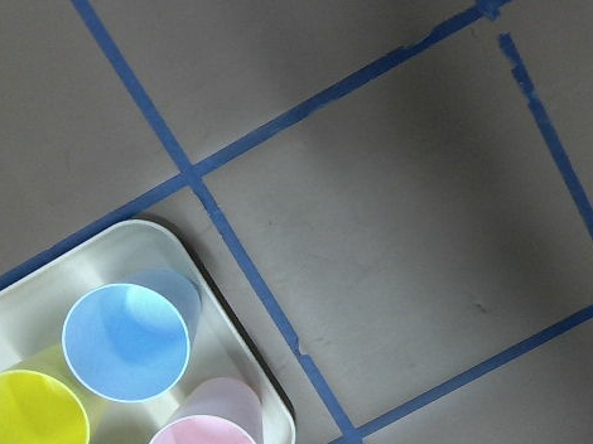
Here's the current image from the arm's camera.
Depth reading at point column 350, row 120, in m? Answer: ~0.384 meters
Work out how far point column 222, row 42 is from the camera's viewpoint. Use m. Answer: ~0.383 meters
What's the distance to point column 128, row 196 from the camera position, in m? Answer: ~0.396 meters
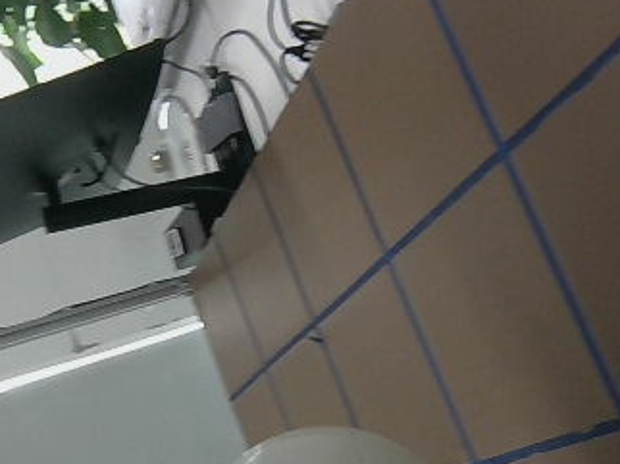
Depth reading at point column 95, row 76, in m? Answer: ~1.210 meters
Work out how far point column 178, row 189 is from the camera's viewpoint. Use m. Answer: ~1.403 meters
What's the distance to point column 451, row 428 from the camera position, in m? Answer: ~0.936 meters
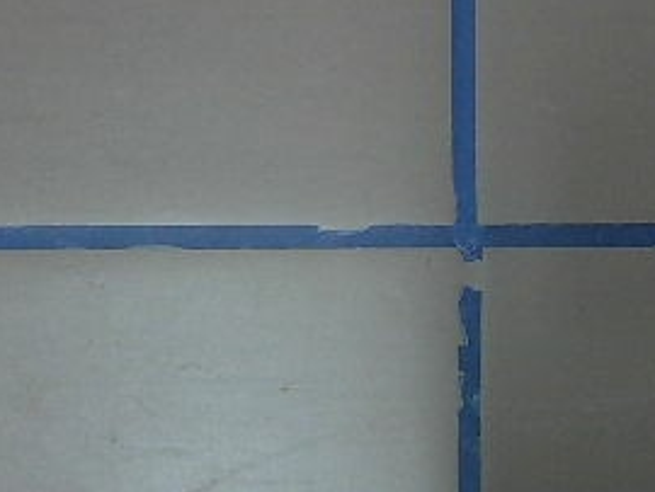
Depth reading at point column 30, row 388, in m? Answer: ~0.491 meters
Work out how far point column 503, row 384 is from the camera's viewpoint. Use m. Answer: ~0.473 meters
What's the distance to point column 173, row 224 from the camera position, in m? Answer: ~0.484 meters
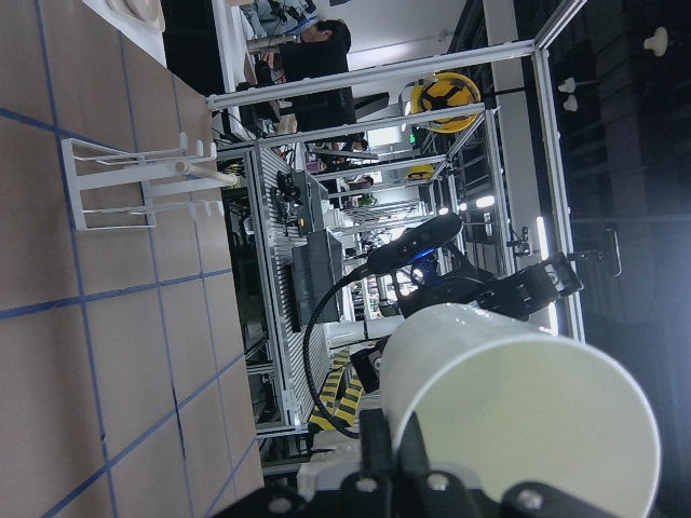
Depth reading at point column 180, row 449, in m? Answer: ~0.945 meters
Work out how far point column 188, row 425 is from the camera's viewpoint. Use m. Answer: ~0.991 meters
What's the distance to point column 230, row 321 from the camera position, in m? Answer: ~1.342 meters
